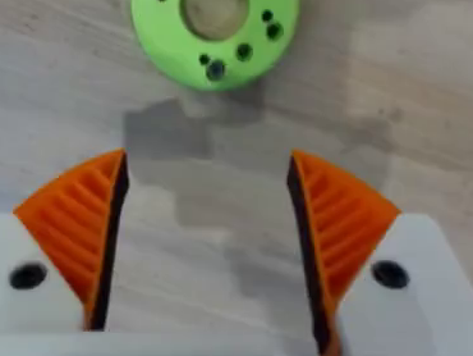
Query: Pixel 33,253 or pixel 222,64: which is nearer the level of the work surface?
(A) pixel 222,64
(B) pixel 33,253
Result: (A)
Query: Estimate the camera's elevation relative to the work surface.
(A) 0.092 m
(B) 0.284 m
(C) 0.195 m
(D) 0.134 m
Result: (B)
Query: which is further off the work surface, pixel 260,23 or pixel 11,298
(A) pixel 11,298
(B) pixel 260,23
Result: (A)
